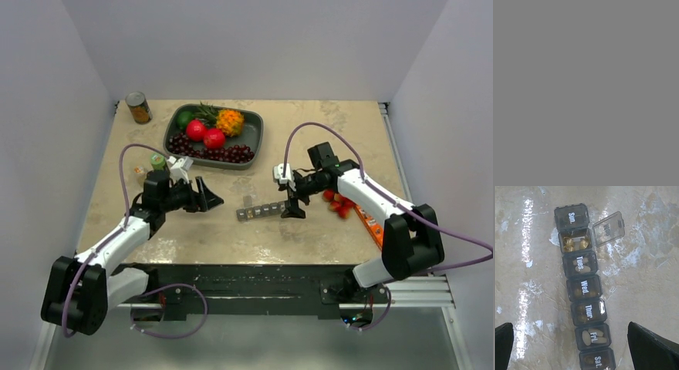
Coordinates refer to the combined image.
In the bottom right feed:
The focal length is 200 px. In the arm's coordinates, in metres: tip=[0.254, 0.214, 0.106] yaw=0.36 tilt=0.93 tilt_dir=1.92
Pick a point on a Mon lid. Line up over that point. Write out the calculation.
Mon lid: at (608, 228)
Going straight down, the gripper lands at: (570, 322)
Gap right in the picture ≈ 0.049 m
Gap up in the picture ≈ 0.117 m
Picture right, in the arm's axes = (cos(yaw), sin(yaw)) = (cos(0.36), sin(0.36)) = (0.936, 0.352)
Picture up, in the arm's axes = (-sin(yaw), cos(yaw)) = (-0.352, 0.936)
Move = gap right · picture right + gap up · picture up = 0.049 · (0.936, 0.352) + 0.117 · (-0.352, 0.936) = (0.005, 0.127) m
New position = tip + move = (0.254, 0.214) + (0.005, 0.127) = (0.259, 0.341) m
Length of the move = √(0.005² + 0.127²) = 0.127 m
Lined up to begin with (within 0.02 m)? 0.127 ≥ 0.02, so no
